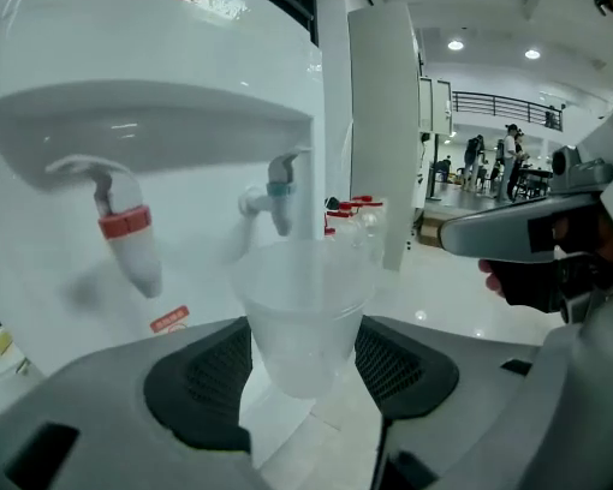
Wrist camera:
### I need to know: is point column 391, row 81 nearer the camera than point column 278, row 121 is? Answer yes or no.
no

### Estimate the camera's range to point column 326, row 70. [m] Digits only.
0.918

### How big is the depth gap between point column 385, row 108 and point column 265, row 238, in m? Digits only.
0.658

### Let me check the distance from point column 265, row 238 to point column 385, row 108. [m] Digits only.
1.153

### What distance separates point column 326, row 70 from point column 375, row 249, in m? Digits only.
1.250

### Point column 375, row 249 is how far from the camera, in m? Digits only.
1.037

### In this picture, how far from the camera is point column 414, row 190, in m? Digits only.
0.951

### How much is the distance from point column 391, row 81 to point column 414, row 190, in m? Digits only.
0.675

